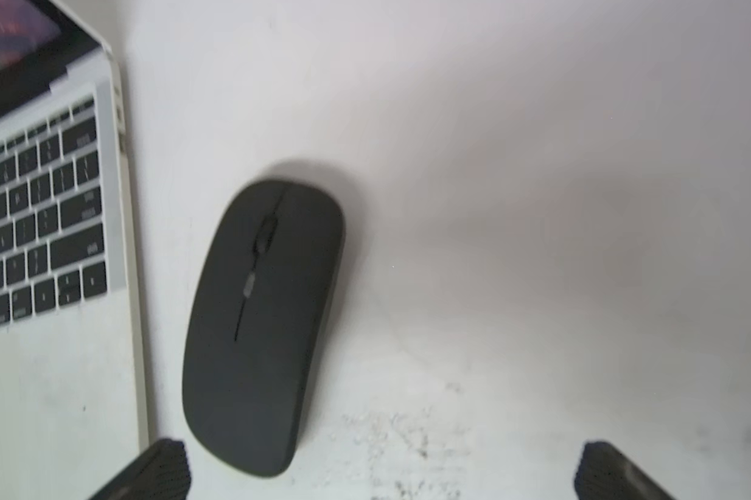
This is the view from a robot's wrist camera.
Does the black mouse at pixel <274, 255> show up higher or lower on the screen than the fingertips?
higher
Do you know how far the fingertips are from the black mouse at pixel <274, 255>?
8.8 cm
